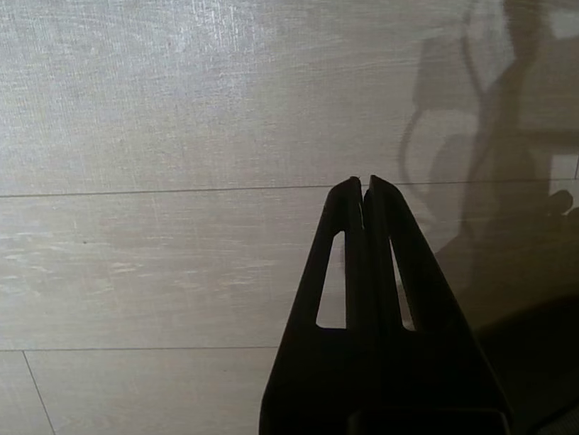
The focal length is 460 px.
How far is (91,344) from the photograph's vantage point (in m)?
0.569

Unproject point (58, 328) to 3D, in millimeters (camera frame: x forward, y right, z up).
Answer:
(563, -268, -129)

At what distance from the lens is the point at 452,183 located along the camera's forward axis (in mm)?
440

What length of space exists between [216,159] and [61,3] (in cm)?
18.4

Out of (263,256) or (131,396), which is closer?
(263,256)

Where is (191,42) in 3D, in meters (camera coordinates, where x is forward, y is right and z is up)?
(0.411, -0.084, 0.154)

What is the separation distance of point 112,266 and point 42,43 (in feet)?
0.748

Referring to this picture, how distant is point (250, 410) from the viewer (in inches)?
23.22

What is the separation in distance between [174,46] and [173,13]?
27 millimetres

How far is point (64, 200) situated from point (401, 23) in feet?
1.213

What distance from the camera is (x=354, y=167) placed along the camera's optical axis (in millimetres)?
442

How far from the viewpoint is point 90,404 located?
24.10 inches

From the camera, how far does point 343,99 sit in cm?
41.8

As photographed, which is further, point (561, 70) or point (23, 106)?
point (23, 106)

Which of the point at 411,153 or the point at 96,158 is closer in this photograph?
the point at 411,153

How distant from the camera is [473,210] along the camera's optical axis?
449mm

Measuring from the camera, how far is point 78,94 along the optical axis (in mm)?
441

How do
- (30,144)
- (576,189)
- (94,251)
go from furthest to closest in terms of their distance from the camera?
(94,251) > (30,144) > (576,189)

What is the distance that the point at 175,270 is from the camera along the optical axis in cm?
51.1

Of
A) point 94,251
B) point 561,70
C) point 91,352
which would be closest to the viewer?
point 561,70

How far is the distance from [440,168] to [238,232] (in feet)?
0.696

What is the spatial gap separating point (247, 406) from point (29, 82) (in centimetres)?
43.1

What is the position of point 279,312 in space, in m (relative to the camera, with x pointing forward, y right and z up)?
(0.519, -0.009, -0.105)
